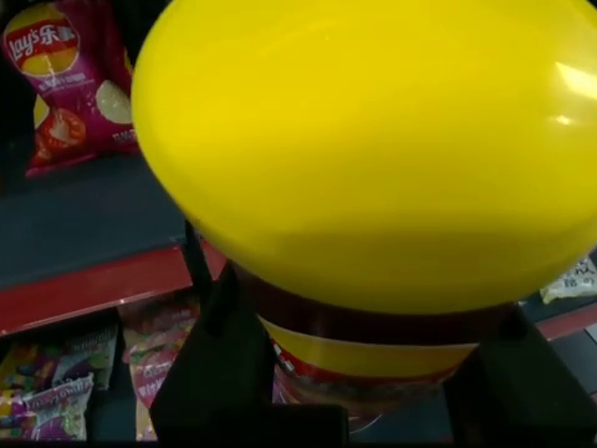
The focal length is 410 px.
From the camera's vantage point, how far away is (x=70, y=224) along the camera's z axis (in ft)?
1.326

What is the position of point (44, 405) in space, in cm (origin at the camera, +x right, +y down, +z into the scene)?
(-42.4, 30.3, 69.0)

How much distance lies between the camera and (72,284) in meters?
0.354

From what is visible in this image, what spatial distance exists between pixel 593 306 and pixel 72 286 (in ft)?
2.740

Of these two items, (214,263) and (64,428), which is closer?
(214,263)

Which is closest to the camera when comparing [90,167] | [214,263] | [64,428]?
[214,263]

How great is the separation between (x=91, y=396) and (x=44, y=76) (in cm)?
52.1

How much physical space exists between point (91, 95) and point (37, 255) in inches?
7.33

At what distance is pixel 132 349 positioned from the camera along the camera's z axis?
734 millimetres

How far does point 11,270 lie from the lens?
36.5 centimetres

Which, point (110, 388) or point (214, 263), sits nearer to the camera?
point (214, 263)

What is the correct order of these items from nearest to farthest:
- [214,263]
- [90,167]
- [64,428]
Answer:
[214,263], [90,167], [64,428]

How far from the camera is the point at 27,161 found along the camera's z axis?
0.512 m

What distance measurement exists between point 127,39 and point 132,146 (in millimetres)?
147

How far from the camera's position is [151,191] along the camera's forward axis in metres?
0.426

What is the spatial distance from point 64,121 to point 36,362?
0.538 metres

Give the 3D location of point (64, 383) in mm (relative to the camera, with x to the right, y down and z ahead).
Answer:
(-399, 274, 705)

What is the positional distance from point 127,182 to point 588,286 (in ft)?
2.633

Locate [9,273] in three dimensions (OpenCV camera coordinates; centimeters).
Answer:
(-25.1, 4.3, 36.2)

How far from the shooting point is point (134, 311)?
2.666ft

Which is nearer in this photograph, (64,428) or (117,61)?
(117,61)

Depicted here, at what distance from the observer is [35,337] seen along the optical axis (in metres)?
0.817

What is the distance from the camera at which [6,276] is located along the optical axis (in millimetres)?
360
